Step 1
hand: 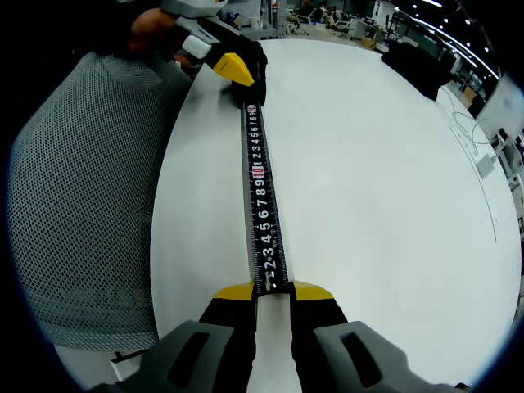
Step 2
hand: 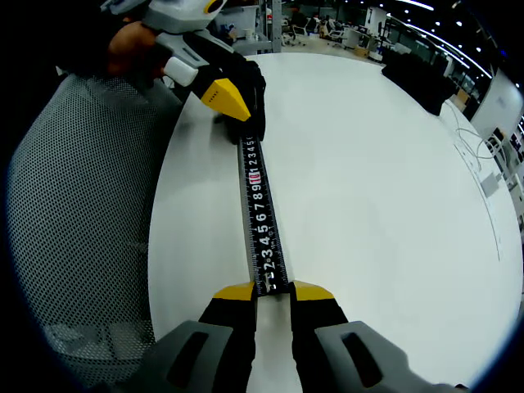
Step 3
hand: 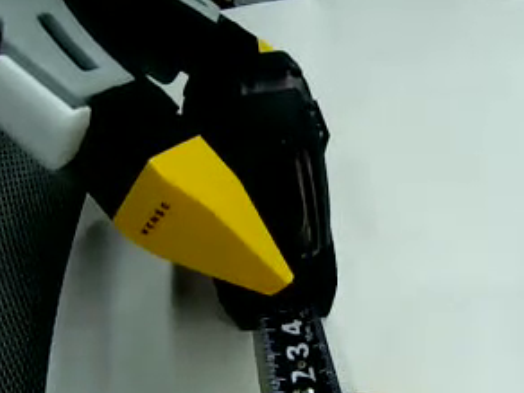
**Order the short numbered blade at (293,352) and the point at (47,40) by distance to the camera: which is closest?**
The point at (47,40) is in front.

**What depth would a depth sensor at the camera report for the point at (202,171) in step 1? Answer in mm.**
About 171mm.

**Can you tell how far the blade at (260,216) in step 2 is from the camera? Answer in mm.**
It's 139mm away.

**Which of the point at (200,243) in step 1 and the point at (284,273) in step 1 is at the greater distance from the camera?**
The point at (200,243) in step 1 is further.

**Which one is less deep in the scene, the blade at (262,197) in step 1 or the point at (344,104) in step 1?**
Closer: the blade at (262,197) in step 1

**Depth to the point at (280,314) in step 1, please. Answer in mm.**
Depth: 115mm.

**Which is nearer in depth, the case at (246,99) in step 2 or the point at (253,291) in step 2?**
The point at (253,291) in step 2.

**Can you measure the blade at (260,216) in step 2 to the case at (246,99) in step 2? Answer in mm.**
I'd say 116mm.

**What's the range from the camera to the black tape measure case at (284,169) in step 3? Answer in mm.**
Approximately 109mm.

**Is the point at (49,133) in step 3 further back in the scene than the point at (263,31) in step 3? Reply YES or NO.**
NO

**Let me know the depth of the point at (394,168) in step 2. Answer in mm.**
Its depth is about 174mm.

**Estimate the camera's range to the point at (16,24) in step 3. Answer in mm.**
Estimated at 77mm.

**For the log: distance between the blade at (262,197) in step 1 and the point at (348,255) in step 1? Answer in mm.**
Straight line: 88mm.

